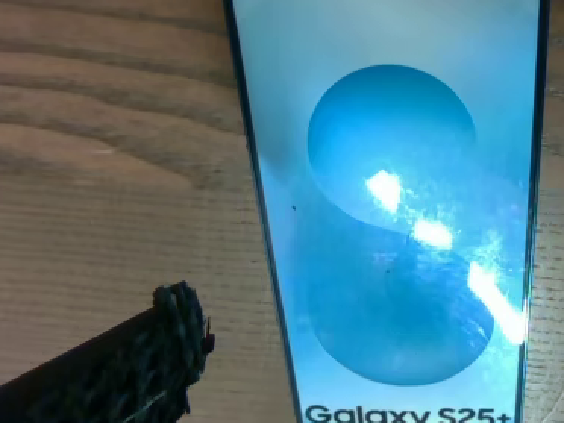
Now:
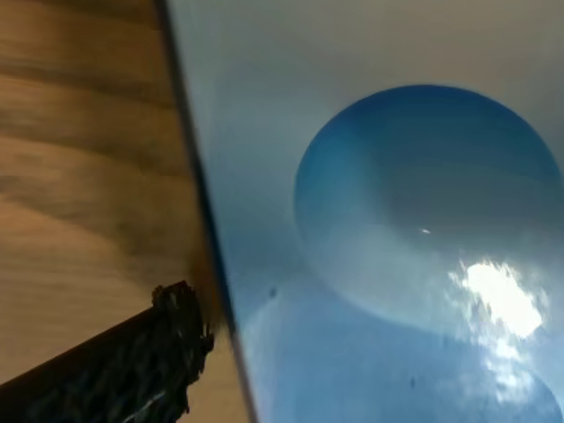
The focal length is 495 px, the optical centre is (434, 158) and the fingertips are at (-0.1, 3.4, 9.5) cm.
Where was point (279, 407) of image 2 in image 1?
[297, 294]
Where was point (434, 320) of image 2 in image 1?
[400, 225]
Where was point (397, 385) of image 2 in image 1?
[377, 274]
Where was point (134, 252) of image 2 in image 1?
[201, 186]
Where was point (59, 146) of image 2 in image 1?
[159, 113]
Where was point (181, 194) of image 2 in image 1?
[235, 144]
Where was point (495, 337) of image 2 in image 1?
[440, 236]
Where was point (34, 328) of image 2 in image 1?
[129, 246]
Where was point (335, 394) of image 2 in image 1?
[335, 283]
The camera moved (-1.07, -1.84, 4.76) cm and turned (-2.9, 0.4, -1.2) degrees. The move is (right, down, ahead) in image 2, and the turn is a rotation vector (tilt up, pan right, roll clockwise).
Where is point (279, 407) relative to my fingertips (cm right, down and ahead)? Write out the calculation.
Match in image 1: (297, 294)
Lens distortion: small
Corrected for the turn = (297, 294) rotated by (2.9, -0.4, 1.2) degrees = (292, 265)
Disparity in y = 265 - 407 = -142 px
Pixels from centre = 265 - 158 = 107 px
Depth = (focal length · move down - pixels from centre · move ahead) / disparity = (495 · (-1.84) - 107 · 4.76) / (-142) = (-910.8 - 509.32) / (-142) = -1420.12 / (-142) = 10.0 cm
Right of the camera = (x - centre x) · depth / focal length = (279 - 434) · 10.0 / 495 = -3.1 cm
Down from the camera = (y - centre y) · depth / focal length = (407 - 158) · 10.0 / 495 = 5.0 cm
Offset = (right, down, depth) - fingertips = (-3.1, 5.0, 10.0) - (-0.1, 3.4, 9.5) = (-3.0, 1.6, 0.5) cm
Would closing now pinch that exact spot? maybe
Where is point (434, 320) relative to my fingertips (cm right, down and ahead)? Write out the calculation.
Match in image 1: (400, 225)
Lens distortion: small
Corrected for the turn = (400, 225) rotated by (2.9, -0.4, 1.2) degrees = (396, 199)
Disparity in y = 199 - 320 = -121 px
Pixels from centre = 199 - 158 = 41 px
Depth = (focal length · move down - pixels from centre · move ahead) / disparity = (495 · (-1.84) - 41 · 4.76) / (-121) = (-910.8 - 195.16) / (-121) = -1105.96 / (-121) = 9.1 cm
Right of the camera = (x - centre x) · depth / focal length = (434 - 434) · 9.1 / 495 = 0.0 cm
Down from the camera = (y - centre y) · depth / focal length = (320 - 158) · 9.1 / 495 = 3.0 cm
Offset = (right, down, depth) - fingertips = (0.0, 3.0, 9.1) - (-0.1, 3.4, 9.5) = (0.1, -0.4, -0.4) cm
Would closing now pinch that exact spot? yes
